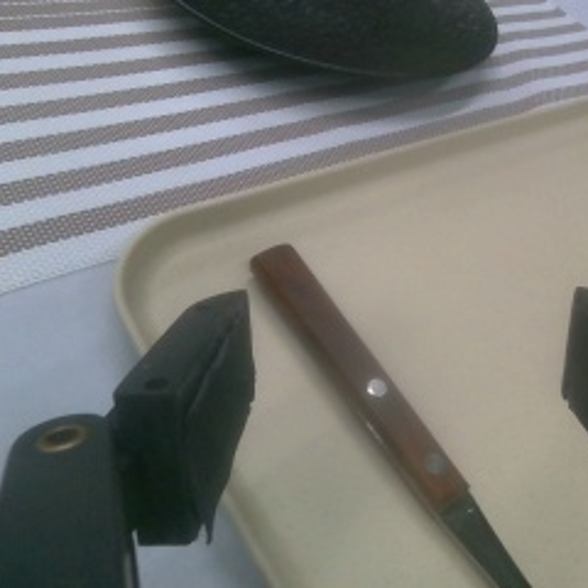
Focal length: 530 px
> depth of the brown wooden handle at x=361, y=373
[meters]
0.160 meters
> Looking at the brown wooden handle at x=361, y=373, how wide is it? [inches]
0.5 inches
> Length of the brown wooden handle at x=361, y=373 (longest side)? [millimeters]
97 millimeters
